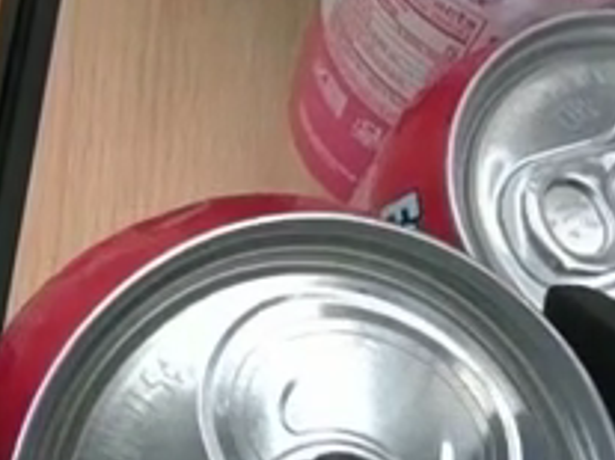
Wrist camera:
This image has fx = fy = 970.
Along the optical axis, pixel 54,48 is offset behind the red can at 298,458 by 6.8 inches.
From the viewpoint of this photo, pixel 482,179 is 4.9 inches away.
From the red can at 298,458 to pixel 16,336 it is 1.2 inches.
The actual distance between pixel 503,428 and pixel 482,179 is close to 1.8 inches.
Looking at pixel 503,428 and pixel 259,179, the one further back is pixel 259,179.
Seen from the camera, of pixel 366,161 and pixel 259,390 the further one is pixel 366,161.
